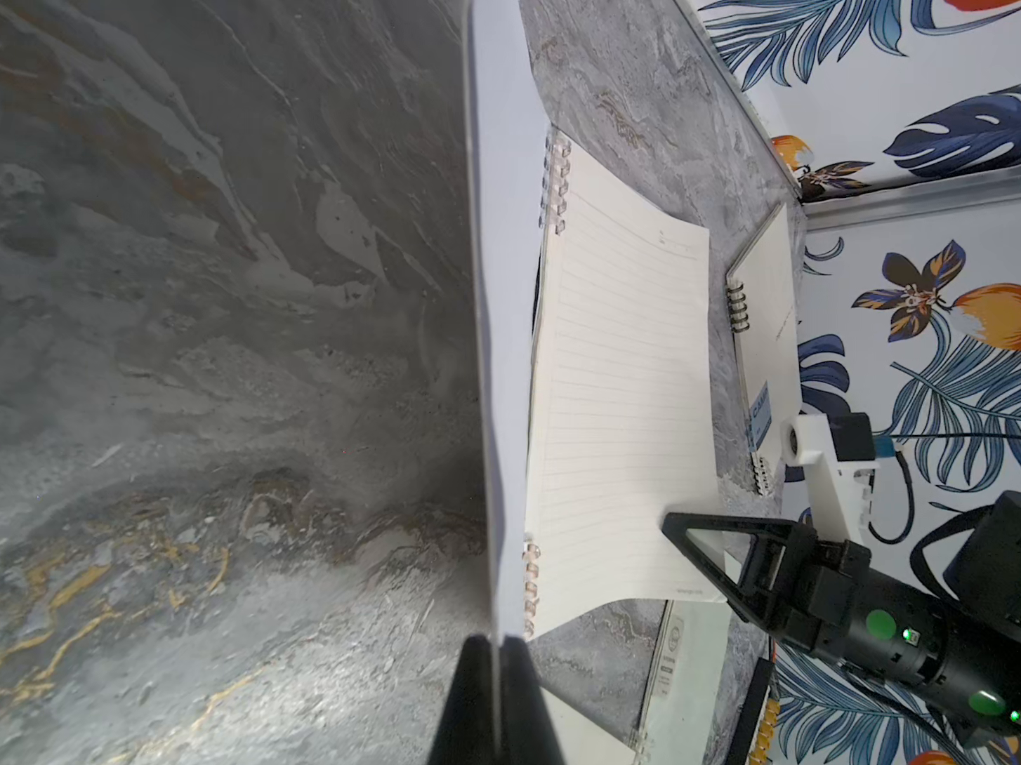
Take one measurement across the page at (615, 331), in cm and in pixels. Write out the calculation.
True size ~ 27.3 cm
Edge pixels: (610, 174), (626, 597)
Size in the image = sqrt((626 - 610)**2 + (597 - 174)**2) = 423 px
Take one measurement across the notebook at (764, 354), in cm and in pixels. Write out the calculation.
True size ~ 28.7 cm
Edge pixels: (756, 235), (774, 490)
Size in the image = sqrt((774 - 756)**2 + (490 - 235)**2) = 256 px
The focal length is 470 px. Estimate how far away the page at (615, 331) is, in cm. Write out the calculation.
Distance from the camera = focal length * true size / size in the image = 470 * 27.3 / 423 = 30.3 cm
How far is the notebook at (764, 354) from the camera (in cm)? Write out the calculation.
Distance from the camera = focal length * true size / size in the image = 470 * 28.7 / 256 = 52.7 cm
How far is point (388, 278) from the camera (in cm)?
19.0
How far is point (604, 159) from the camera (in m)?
0.293
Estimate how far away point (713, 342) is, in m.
0.432
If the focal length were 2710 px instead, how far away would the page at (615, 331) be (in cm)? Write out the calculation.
Distance from the camera = focal length * true size / size in the image = 2710 * 27.3 / 423 = 174.9 cm
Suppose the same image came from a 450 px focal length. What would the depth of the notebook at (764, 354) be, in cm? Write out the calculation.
Distance from the camera = focal length * true size / size in the image = 450 * 28.7 / 256 = 50.4 cm
